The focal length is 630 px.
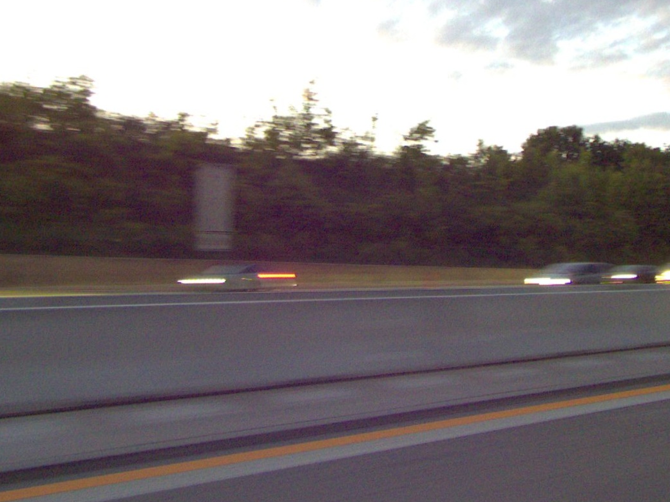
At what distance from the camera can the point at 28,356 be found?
518cm

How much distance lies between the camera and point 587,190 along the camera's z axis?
2245 inches

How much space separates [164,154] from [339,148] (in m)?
18.7

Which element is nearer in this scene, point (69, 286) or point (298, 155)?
point (69, 286)

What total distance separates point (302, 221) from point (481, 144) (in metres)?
29.3

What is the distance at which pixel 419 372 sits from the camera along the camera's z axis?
23.6 feet

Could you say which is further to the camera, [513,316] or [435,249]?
[435,249]

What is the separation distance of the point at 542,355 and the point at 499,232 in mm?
42797

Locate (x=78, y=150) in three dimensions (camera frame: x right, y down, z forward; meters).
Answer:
(-16.75, -6.33, 40.65)

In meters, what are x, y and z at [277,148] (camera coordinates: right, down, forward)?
(-4.47, -7.72, 49.37)

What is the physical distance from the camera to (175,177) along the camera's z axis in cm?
4146

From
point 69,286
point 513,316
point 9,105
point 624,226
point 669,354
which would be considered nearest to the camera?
point 513,316

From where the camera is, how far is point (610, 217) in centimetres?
5764

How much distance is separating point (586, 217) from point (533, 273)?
13.3 metres

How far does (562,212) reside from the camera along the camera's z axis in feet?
188

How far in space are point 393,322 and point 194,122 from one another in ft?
134

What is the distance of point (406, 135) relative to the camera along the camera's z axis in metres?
53.7

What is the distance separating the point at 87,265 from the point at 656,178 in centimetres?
5202

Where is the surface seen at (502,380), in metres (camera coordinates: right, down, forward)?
(1.82, 1.36, 7.02)

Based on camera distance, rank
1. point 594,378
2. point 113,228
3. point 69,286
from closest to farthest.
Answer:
point 594,378 < point 69,286 < point 113,228

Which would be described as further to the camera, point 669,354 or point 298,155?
point 298,155

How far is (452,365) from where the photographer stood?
7.48 metres

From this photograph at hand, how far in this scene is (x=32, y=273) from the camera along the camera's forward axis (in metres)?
29.8
